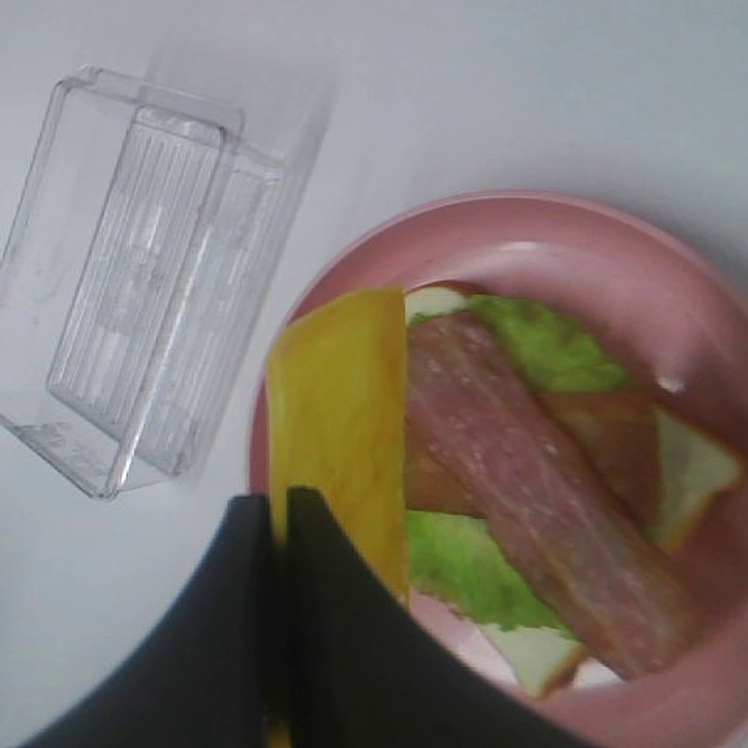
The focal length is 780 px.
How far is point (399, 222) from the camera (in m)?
0.302
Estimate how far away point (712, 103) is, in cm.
26.9
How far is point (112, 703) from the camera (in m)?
0.067
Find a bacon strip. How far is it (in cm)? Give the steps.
Location: (558, 525)
Opposite edges: (492, 534), (585, 461)
Apparent size = √((585 - 492)² + (534 - 461)²) = 118 px
Actual size ≈ 4.2 cm
Distance = focal length × actual size / apparent size = 780 × 4.2 / 118 = 27.8 cm
